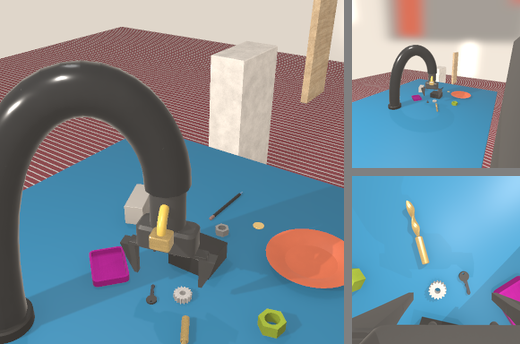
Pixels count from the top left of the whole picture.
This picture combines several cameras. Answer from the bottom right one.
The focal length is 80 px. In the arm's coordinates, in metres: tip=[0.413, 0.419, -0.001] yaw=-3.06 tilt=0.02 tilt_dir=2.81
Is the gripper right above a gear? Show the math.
Gear: at (435, 292)
Spot straight below the gripper: (450, 284)
Gap right in the picture ≈ -0.027 m
Gap up in the picture ≈ -0.011 m
Picture right, in the arm's axes = (cos(yaw), sin(yaw)) = (cos(-3.06), sin(-3.06)) = (-0.997, -0.082)
Picture up, in the arm's axes = (-sin(yaw), cos(yaw)) = (0.082, -0.997)
Move = gap right × picture right + gap up × picture up = -0.027 × (-0.997, -0.082) + (-0.011) × (0.082, -0.997) = (0.026, 0.013) m
Target = tip + move = (0.413, 0.419) + (0.026, 0.013) = (0.439, 0.432) m
Distance to move = √(0.026² + 0.013²) = 0.029 m
Lined up (within 0.02 m)? 0.029 ≥ 0.02, so no
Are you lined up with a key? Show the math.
Key: at (464, 279)
Spot straight below the gripper: (450, 284)
Gap right in the picture ≈ 0.027 m
Gap up in the picture ≈ 0.011 m
Picture right, in the arm's axes = (cos(yaw), sin(yaw)) = (cos(-3.06), sin(-3.06)) = (-0.997, -0.082)
Picture up, in the arm's axes = (-sin(yaw), cos(yaw)) = (0.082, -0.997)
Move = gap right × picture right + gap up × picture up = 0.027 × (-0.997, -0.082) + 0.011 × (0.082, -0.997) = (-0.026, -0.013) m
Target = tip + move = (0.413, 0.419) + (-0.026, -0.013) = (0.387, 0.406) m
Distance to move = √((-0.026)² + (-0.013)²) = 0.029 m
Lined up (within 0.02 m)? 0.029 ≥ 0.02, so no
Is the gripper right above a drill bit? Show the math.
Drill bit: at (416, 232)
Spot straight below the gripper: (450, 284)
Gap right in the picture ≈ -0.057 m
Gap up in the picture ≈ 0.096 m
Picture right, in the arm's axes = (cos(yaw), sin(yaw)) = (cos(-3.06), sin(-3.06)) = (-0.997, -0.082)
Picture up, in the arm's axes = (-sin(yaw), cos(yaw)) = (0.082, -0.997)
Move = gap right × picture right + gap up × picture up = -0.057 × (-0.997, -0.082) + 0.096 × (0.082, -0.997) = (0.065, -0.091) m
Target = tip + move = (0.413, 0.419) + (0.065, -0.091) = (0.478, 0.328) m
Distance to move = √(0.065² + (-0.091)²) = 0.112 m
Lined up (within 0.02 m)? 0.112 ≥ 0.02, so no
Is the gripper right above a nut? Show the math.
Nut: at (352, 279)
Spot straight below the gripper: (450, 284)
Gap right in the picture ≈ -0.159 m
Gap up in the picture ≈ 0.018 m
Picture right, in the arm's axes = (cos(yaw), sin(yaw)) = (cos(-3.06), sin(-3.06)) = (-0.997, -0.082)
Picture up, in the arm's axes = (-sin(yaw), cos(yaw)) = (0.082, -0.997)
Move = gap right × picture right + gap up × picture up = -0.159 × (-0.997, -0.082) + 0.018 × (0.082, -0.997) = (0.160, -0.005) m
Target = tip + move = (0.413, 0.419) + (0.160, -0.005) = (0.573, 0.414) m
Distance to move = √(0.160² + (-0.005)²) = 0.160 m
Lined up (within 0.02 m)? 0.160 ≥ 0.02, so no
